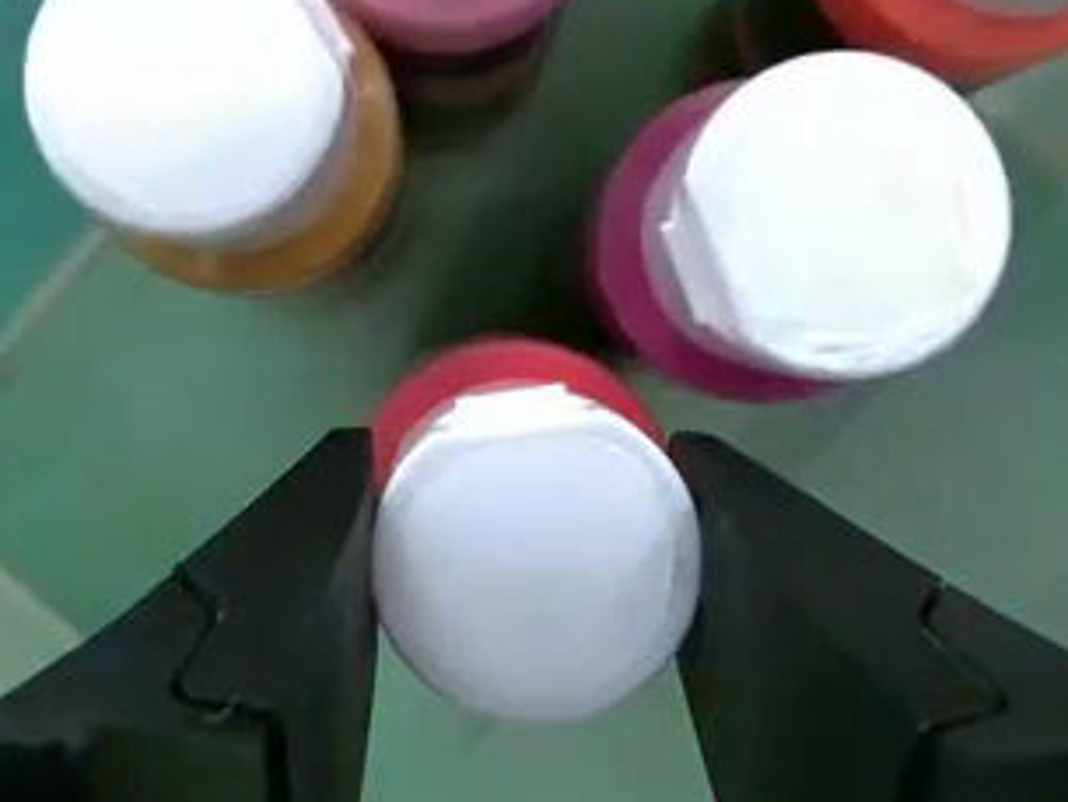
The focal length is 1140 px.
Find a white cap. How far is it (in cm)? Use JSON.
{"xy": [190, 43], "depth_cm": 9.3}
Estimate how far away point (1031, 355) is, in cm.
19.1
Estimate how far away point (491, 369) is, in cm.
11.8
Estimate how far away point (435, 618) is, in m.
0.093
